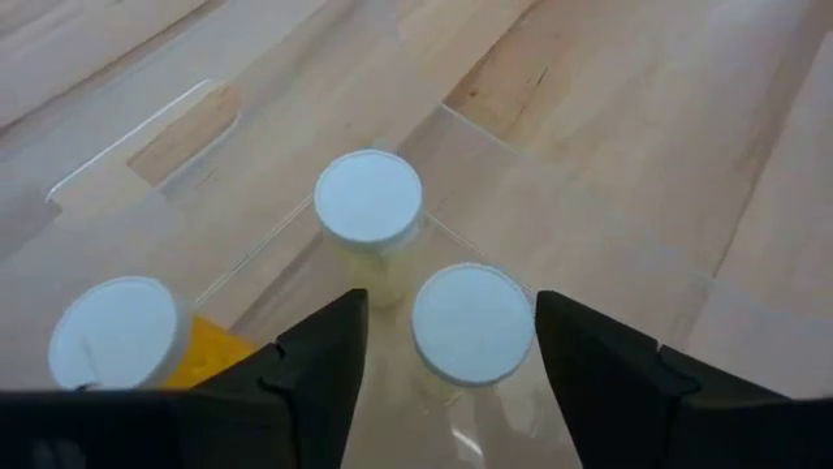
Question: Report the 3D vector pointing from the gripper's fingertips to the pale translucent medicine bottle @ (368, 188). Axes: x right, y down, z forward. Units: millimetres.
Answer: (-22, -32, -6)

